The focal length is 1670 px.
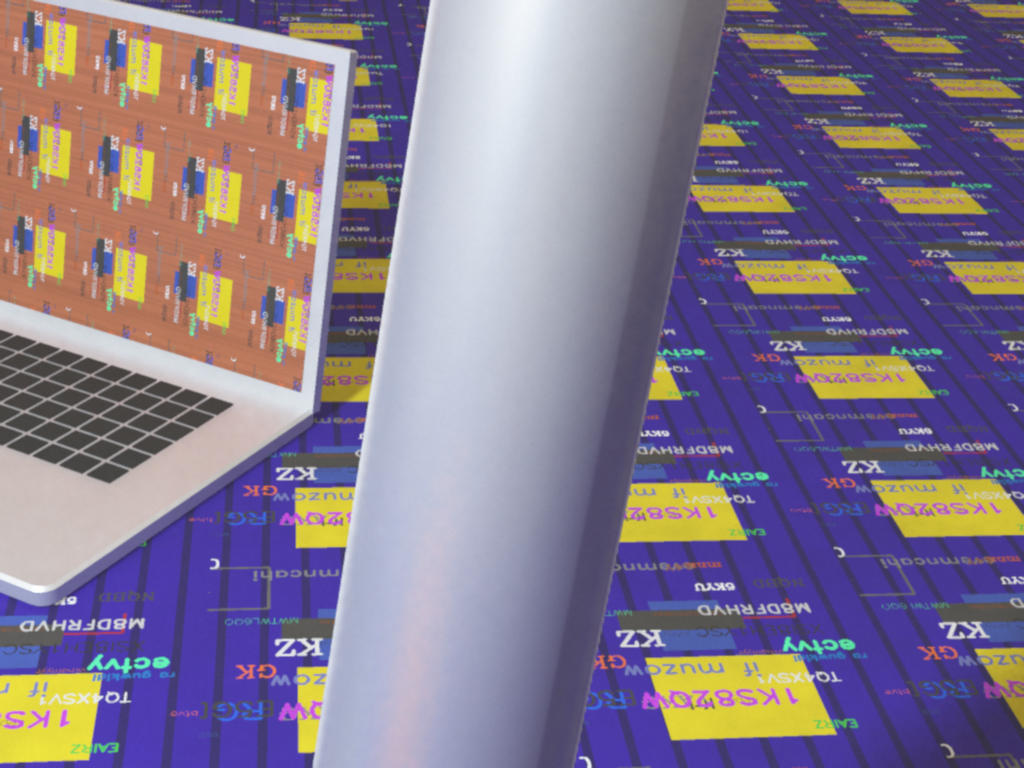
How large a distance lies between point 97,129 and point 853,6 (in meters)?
1.248

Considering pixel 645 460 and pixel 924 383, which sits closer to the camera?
pixel 645 460

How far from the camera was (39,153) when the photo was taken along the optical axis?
1043 millimetres

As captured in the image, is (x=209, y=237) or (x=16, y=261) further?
(x=16, y=261)

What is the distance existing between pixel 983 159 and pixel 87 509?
3.145ft

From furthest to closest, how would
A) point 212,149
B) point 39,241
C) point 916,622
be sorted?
point 39,241, point 212,149, point 916,622

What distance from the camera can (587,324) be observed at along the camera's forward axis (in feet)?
1.237

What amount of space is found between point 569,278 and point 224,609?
496mm

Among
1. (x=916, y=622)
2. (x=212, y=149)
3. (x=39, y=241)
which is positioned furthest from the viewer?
(x=39, y=241)

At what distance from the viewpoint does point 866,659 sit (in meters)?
0.816

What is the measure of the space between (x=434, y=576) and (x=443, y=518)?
1.5 cm

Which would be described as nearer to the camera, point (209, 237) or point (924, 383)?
point (209, 237)

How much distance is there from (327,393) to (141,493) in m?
0.173

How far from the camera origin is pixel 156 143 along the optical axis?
100.0 centimetres

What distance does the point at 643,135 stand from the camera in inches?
14.47

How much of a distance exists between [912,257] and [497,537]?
38.23 inches

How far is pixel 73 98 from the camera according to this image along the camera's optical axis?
1.021m

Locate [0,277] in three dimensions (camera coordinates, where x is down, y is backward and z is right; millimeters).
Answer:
(-69, -1080, -330)

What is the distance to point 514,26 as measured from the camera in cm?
36.0

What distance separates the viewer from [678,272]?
124.3 cm

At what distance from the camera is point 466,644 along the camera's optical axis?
1.298ft

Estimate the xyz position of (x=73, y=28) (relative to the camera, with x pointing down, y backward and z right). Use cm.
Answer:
(-21.5, -100.9, -26.5)

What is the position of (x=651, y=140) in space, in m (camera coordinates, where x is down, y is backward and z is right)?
(-0.054, -0.369, 0.031)
